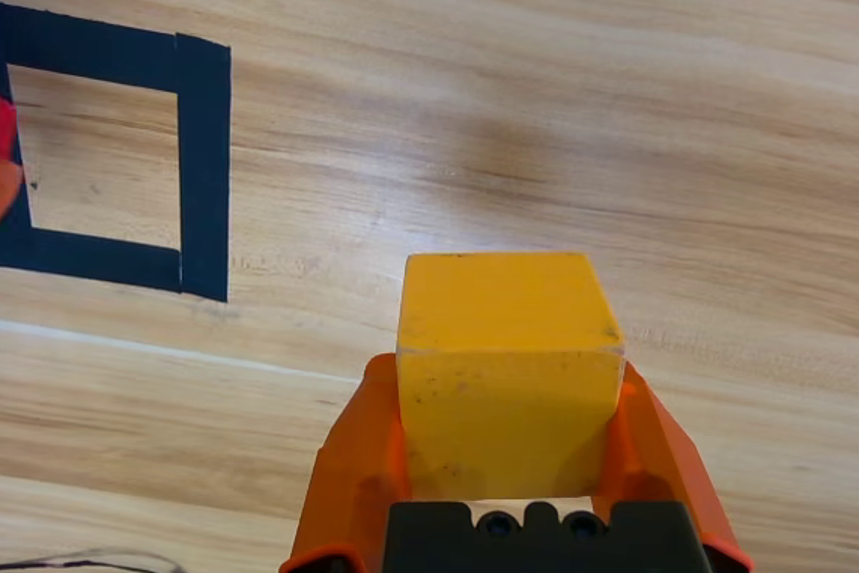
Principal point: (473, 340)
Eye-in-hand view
- pos of the tape square relative to cam, x right, y down, z forward, in inches
= [-4.2, -2.7, 9.1]
